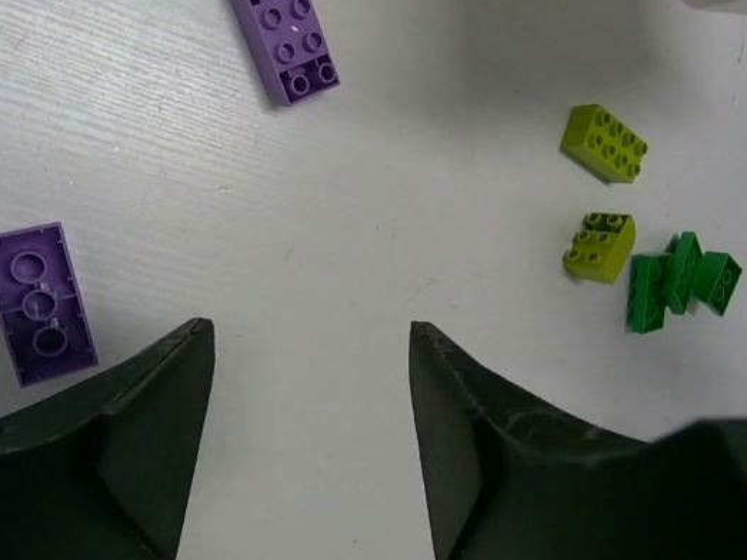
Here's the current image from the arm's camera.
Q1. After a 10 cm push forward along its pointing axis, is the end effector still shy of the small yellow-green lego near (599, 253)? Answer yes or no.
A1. yes

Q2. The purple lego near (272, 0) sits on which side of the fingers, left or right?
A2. left

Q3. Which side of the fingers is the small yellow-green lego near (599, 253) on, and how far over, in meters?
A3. right: 0.191 m

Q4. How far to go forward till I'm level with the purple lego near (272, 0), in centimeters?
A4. 18.3 cm

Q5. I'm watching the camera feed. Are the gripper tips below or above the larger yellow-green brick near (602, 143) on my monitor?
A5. below

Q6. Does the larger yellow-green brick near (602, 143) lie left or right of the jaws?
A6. right

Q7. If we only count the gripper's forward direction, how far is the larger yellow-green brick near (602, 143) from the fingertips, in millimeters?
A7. 223 mm

